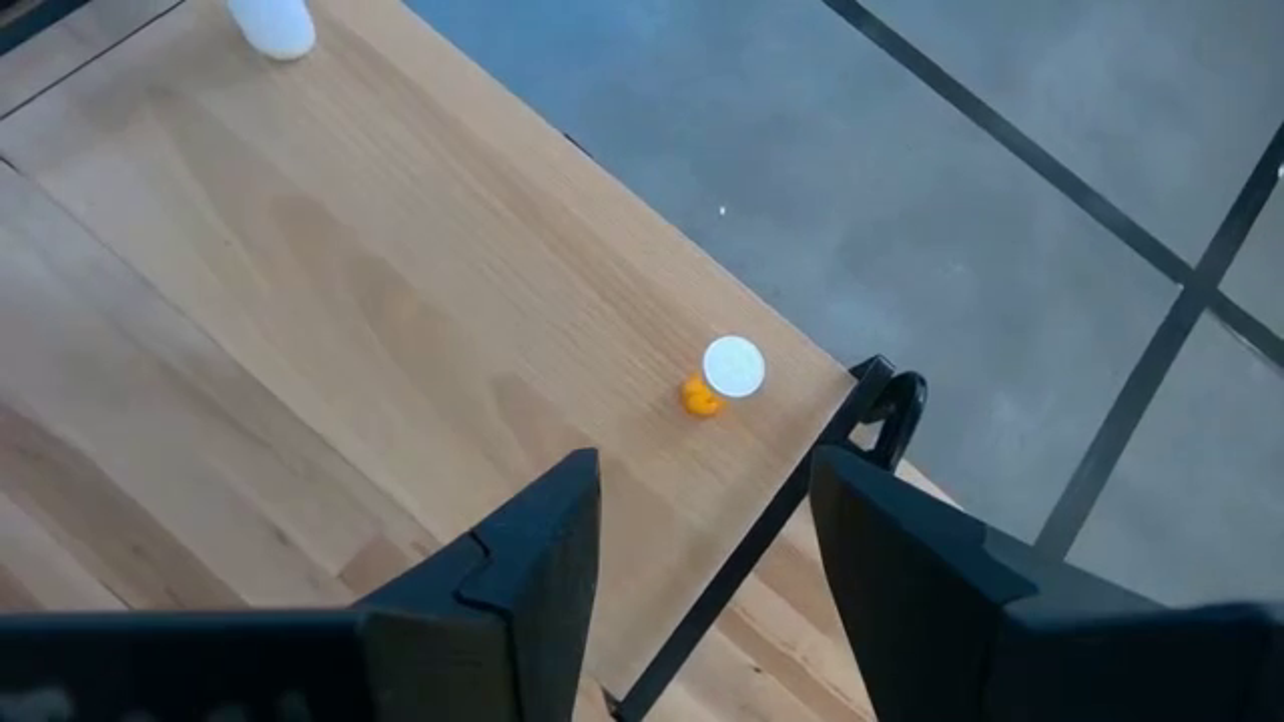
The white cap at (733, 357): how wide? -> approximately 2.6 cm
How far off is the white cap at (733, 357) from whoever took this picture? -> approximately 27.3 cm
